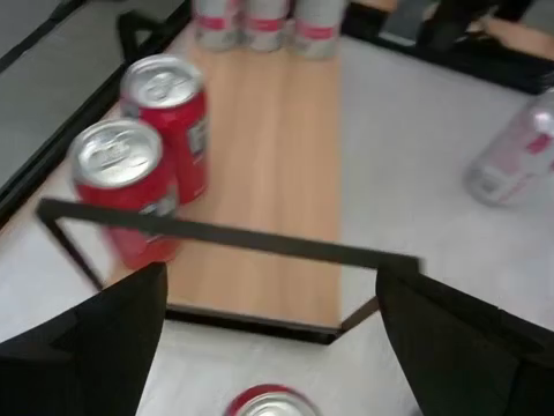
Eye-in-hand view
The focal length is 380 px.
hand lateral shift for the pale can at x=533, y=142:
Right: 0.271 m
